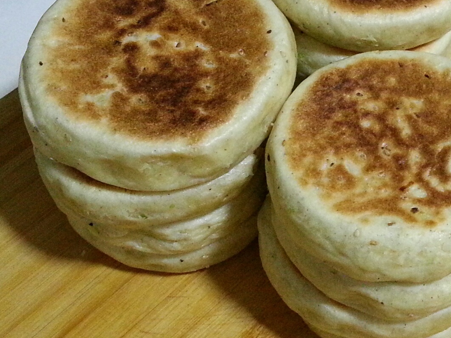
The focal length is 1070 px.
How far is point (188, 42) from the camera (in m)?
0.477
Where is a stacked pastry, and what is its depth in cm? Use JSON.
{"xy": [394, 203], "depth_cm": 43.1}
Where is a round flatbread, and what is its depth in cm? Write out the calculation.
Position in the image: (157, 75)
Edge pixels: (21, 101), (293, 49)
Size in pixels = √((293 − 21)² + (101 − 49)²) = 277 px
Real size ≈ 12.1 cm
Depth = focal length × real size / size in pixels = 1070 × 12.1 / 277 = 46.7 cm
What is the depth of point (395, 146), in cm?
45.0
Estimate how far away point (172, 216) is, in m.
0.464
